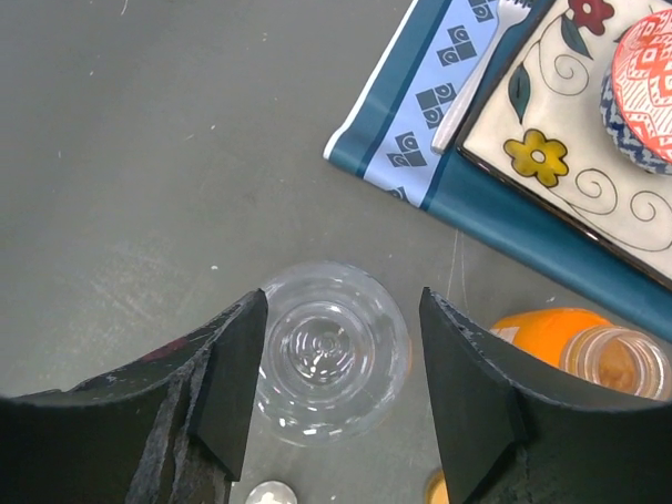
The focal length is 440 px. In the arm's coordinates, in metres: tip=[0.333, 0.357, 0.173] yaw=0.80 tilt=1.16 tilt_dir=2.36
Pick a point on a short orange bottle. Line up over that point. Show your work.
Short orange bottle: at (588, 355)
Where the gripper would land: (339, 333)
Gap right in the image ≈ 0.112 m
Gap up in the image ≈ -0.016 m
Image right, in the arm's axes = (cos(yaw), sin(yaw)) = (cos(0.80), sin(0.80)) = (0.697, 0.717)
Image up, in the arm's axes = (-sin(yaw), cos(yaw)) = (-0.717, 0.697)
Move = gap right × image right + gap up × image up = 0.112 × (0.697, 0.717) + (-0.016) × (-0.717, 0.697) = (0.090, 0.069) m
Goal = tip + move = (0.333, 0.357) + (0.090, 0.069) = (0.423, 0.426) m
Distance to move = √(0.090² + 0.069²) = 0.113 m
Already lined up (within 0.02 m)? 0.113 ≥ 0.02, so no
